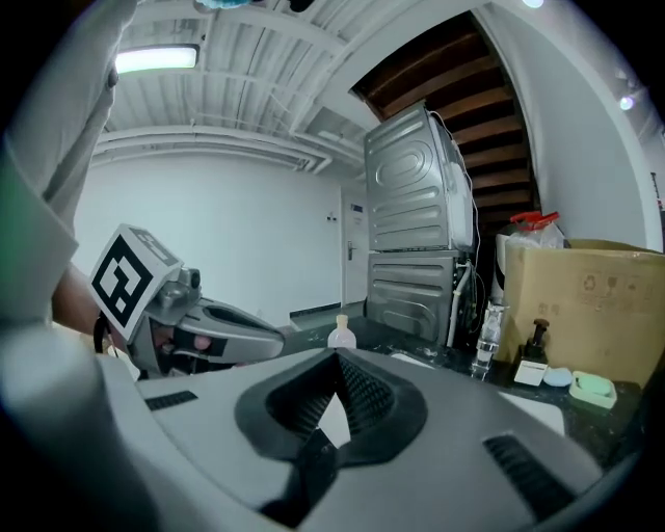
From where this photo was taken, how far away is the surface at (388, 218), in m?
Close to 0.832 m.
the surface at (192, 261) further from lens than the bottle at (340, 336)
yes
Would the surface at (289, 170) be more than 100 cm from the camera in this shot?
yes
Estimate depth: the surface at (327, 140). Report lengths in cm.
164.9 cm, roughly.
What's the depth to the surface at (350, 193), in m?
The surface at (350, 193) sits about 2.722 m away.
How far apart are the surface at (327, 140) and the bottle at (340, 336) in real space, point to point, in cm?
Close to 218.4 cm.
